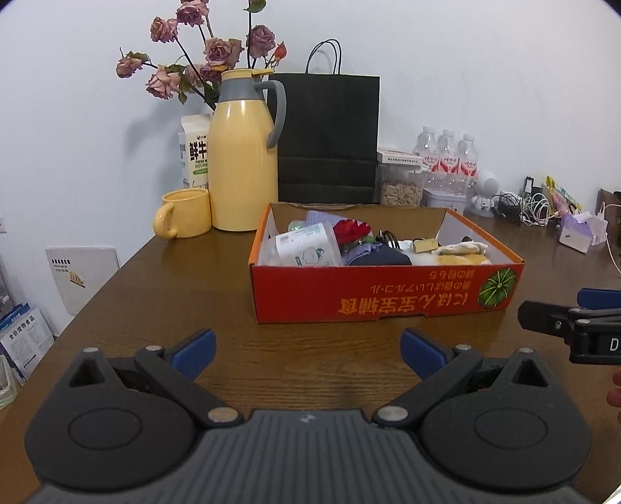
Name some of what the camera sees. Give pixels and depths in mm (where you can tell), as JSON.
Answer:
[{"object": "red flower", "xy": [351, 231], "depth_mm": 344}, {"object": "tissue pack", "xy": [307, 246], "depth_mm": 308}, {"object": "yellow mug", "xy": [183, 213], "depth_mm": 494}, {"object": "red cardboard box", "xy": [384, 295], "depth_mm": 284}, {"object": "dark cloth", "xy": [382, 258]}, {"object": "milk carton", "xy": [194, 155], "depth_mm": 552}]

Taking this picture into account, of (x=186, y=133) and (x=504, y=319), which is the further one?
(x=186, y=133)

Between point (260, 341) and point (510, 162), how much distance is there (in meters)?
0.902

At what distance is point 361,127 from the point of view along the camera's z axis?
59.2cm

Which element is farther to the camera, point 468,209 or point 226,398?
point 468,209

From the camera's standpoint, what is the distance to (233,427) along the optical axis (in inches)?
2.20

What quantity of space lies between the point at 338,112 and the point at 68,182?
920 mm

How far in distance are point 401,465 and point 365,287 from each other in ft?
0.784

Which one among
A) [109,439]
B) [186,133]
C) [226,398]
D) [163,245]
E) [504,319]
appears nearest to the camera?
[109,439]

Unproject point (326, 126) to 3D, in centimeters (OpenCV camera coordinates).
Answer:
(3.9, -29.7, 59.9)

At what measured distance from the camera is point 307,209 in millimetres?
475

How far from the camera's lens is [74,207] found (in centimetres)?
76.9

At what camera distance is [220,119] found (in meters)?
0.463

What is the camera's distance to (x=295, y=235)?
31.8 cm

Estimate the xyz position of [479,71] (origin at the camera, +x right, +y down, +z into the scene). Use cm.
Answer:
(49.3, -54.3, 60.1)

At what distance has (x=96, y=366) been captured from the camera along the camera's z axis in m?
0.071

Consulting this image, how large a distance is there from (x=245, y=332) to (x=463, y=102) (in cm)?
80.7

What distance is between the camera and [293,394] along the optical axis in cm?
22.0
